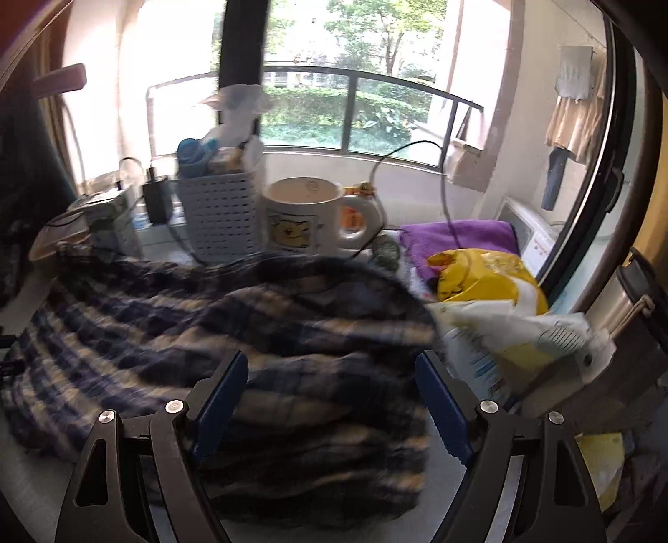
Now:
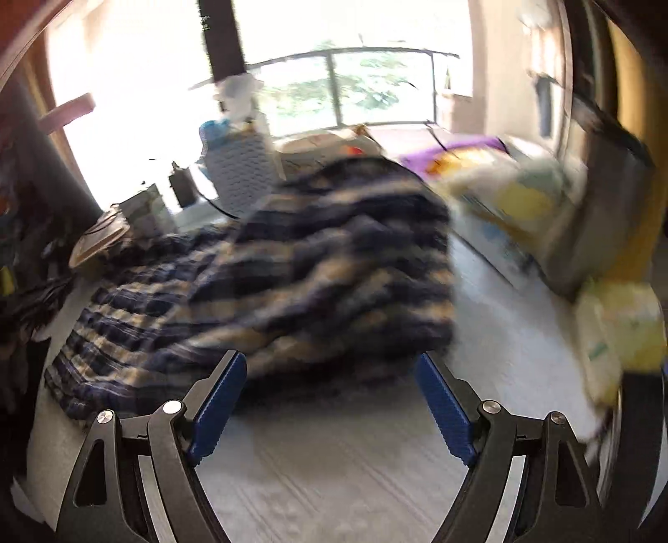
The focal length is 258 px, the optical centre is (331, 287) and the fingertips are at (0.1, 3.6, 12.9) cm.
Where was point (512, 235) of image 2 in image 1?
[503, 372]
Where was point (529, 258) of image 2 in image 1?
[513, 400]
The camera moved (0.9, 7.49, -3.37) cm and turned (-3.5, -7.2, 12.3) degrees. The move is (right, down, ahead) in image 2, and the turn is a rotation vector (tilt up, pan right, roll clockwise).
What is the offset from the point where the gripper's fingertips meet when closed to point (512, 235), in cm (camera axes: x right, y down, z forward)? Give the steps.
Match in image 1: (503, 372)
Lens distortion: too large to triangulate
Depth by eye ≈ 18.7 cm
Right of the camera ≈ 16.3 cm
Down from the camera ≈ -4.6 cm
Offset = (right, down, depth) - fingertips = (16.3, -4.6, 18.7) - (0.1, 3.6, 12.9) = (16.2, -8.2, 5.8) cm
Between the fingers? no
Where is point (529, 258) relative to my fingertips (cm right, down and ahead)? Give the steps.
Match in image 1: (513, 400)
Lens distortion: too large to triangulate
Depth by eye ≈ 18.2 cm
Right of the camera ≈ 17.9 cm
Down from the camera ≈ -2.6 cm
Offset = (right, down, depth) - fingertips = (17.9, -2.6, 18.2) - (0.1, 3.6, 12.9) = (17.8, -6.2, 5.3) cm
Between the fingers? no
